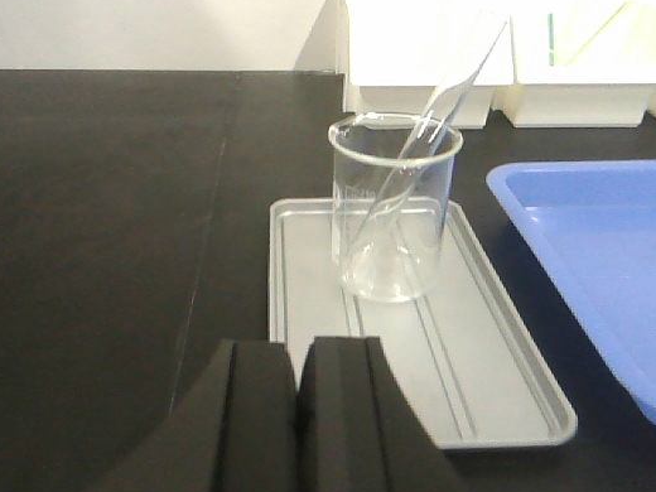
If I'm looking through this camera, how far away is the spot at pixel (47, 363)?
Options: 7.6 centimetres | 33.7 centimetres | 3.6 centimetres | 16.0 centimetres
33.7 centimetres

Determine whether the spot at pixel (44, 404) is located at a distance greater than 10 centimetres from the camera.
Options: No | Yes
Yes

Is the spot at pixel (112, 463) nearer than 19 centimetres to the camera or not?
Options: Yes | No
No

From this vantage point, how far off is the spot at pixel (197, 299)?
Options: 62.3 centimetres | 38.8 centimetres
38.8 centimetres

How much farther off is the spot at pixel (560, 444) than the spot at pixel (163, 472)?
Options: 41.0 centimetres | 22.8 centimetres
22.8 centimetres

